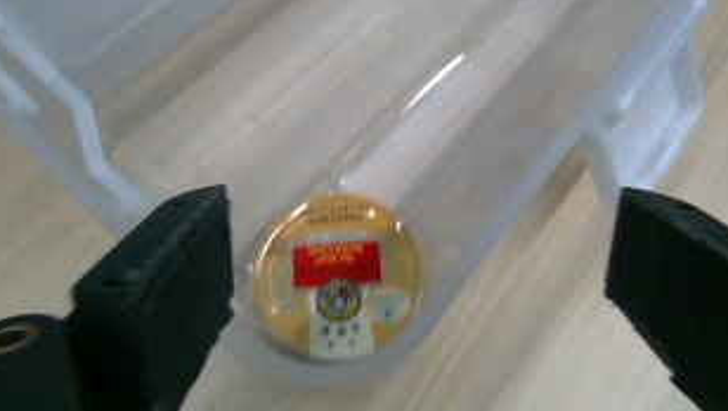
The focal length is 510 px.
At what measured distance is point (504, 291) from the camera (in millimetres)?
236

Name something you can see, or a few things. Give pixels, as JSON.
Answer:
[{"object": "round gold tin", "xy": [336, 277]}]

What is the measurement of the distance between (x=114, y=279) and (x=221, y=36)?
0.252 m

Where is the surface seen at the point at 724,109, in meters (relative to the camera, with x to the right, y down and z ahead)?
(0.201, -0.053, 0.277)

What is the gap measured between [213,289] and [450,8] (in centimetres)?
26.3

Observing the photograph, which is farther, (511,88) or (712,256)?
(511,88)

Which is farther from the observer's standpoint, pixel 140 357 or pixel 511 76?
pixel 511 76

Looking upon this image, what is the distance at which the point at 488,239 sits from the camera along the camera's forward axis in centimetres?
24.5

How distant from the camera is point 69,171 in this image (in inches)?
10.15

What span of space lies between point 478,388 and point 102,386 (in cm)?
18.1

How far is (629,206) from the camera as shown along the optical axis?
89 mm

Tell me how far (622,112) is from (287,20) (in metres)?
0.201

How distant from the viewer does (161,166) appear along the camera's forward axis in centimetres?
26.0

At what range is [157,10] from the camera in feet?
0.976

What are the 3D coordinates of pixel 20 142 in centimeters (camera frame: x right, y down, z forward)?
(-17.6, -3.2, 26.4)

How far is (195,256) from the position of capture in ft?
0.262

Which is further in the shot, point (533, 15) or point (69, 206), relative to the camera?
point (533, 15)

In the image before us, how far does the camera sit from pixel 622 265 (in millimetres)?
91
